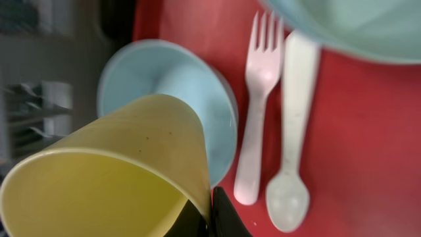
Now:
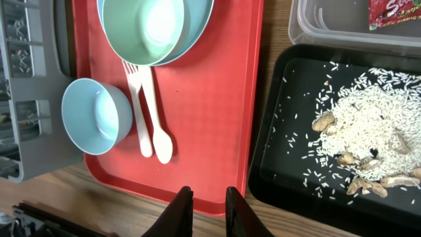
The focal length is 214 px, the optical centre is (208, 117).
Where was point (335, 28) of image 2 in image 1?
out of view
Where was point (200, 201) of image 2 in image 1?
out of view
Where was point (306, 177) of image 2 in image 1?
out of view
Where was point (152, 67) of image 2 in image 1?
[321, 51]
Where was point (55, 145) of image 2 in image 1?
hidden
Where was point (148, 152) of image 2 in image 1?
[248, 198]
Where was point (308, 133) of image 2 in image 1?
out of view
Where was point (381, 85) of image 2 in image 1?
out of view
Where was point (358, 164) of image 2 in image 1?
out of view
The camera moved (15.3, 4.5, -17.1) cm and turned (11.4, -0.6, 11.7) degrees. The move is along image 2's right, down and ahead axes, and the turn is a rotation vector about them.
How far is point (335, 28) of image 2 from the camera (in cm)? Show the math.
Same point in image 1: out of view, so can't triangulate
Depth ≈ 22.9 cm
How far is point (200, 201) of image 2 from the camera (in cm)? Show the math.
Same point in image 1: out of view, so can't triangulate
Depth ≈ 33.3 cm
